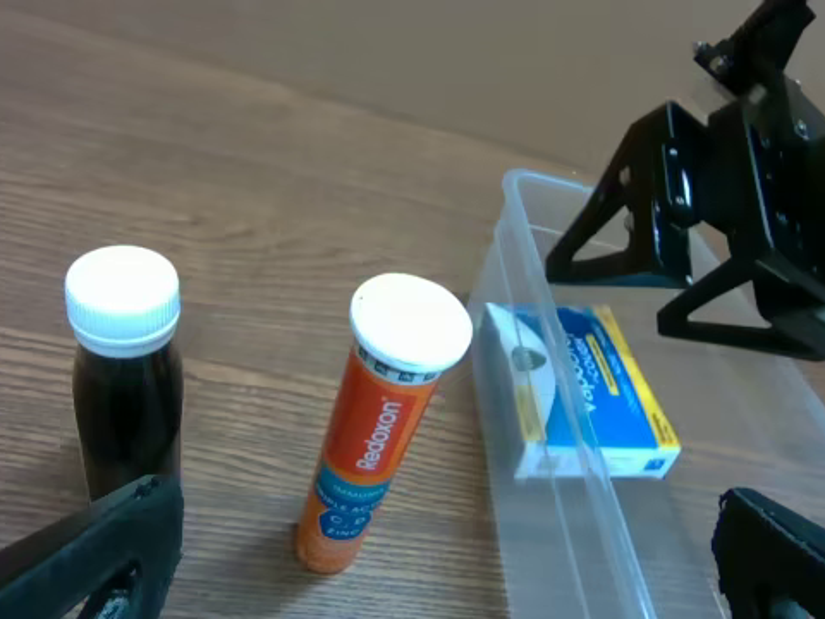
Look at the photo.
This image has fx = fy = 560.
- If the image centre were the origin and the x-axis pointed right, would the dark bottle at pixel (122, 277)'s x value be negative or positive?
- negative
- Which vertical edge of the picture, left or right, is nearest to the dark bottle at pixel (122, 277)?
- left
